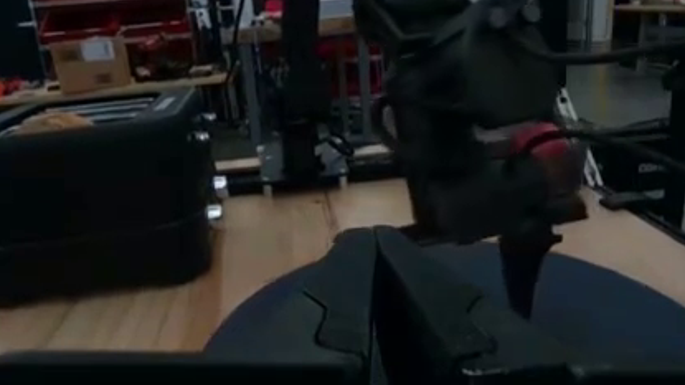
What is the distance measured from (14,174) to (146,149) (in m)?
0.121

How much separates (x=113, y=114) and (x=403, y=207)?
1.196ft

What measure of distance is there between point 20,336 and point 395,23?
418 millimetres

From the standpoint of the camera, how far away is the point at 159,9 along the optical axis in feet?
13.175

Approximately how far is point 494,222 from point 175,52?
9.950 ft

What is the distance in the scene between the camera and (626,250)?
54.2cm

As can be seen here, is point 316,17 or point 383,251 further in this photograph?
point 316,17

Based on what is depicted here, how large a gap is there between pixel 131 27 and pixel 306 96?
3.709 m

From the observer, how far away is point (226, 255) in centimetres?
59.6

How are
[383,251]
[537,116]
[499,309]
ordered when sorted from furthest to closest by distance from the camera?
[537,116], [383,251], [499,309]

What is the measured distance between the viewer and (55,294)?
20.82 inches

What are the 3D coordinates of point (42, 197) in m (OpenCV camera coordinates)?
(-0.282, 0.005, 0.493)

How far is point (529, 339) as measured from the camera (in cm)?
6.4

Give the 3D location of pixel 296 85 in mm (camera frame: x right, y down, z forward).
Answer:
(-62, -144, 708)

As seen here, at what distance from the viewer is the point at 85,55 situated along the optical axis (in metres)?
2.651

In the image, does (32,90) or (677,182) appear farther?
(32,90)

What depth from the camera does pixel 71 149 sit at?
482 millimetres

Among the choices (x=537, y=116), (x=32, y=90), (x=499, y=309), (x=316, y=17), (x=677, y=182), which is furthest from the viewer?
(x=32, y=90)

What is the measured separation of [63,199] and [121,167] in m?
0.062

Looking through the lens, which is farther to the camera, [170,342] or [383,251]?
[170,342]

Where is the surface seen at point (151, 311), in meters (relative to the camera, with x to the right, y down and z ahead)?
(-0.177, 0.110, 0.497)

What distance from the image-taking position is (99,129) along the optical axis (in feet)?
1.598

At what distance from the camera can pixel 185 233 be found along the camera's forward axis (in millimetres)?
534
